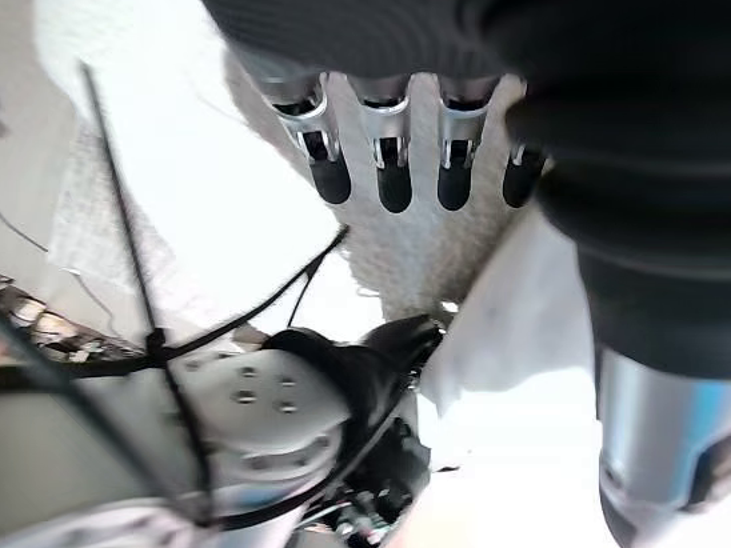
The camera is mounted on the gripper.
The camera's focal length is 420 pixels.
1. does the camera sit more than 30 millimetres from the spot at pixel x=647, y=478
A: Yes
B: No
A: Yes
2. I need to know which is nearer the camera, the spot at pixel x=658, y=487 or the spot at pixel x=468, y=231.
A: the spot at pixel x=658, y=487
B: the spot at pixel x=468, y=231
A: the spot at pixel x=658, y=487
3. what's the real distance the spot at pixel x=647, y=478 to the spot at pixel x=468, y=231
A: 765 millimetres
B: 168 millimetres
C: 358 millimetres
B: 168 millimetres
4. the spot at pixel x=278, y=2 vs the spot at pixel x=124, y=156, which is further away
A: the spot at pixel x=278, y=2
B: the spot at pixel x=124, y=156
B: the spot at pixel x=124, y=156
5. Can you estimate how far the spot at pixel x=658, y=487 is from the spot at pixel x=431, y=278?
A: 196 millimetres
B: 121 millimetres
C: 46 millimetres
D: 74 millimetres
A: 196 millimetres
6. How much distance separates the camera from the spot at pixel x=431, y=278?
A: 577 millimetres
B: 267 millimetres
B: 267 millimetres
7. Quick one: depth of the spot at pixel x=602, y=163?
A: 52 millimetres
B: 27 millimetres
A: 52 millimetres
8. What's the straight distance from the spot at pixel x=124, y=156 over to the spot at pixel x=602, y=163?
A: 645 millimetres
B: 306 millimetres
B: 306 millimetres
